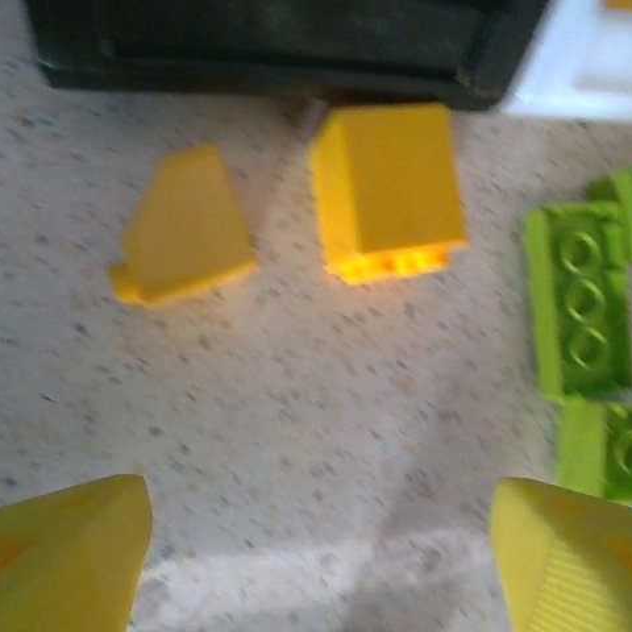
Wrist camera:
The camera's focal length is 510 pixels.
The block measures 0.04 metres across.
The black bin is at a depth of 0.12 metres.
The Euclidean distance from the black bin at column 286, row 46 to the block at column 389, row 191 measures 0.04 metres.
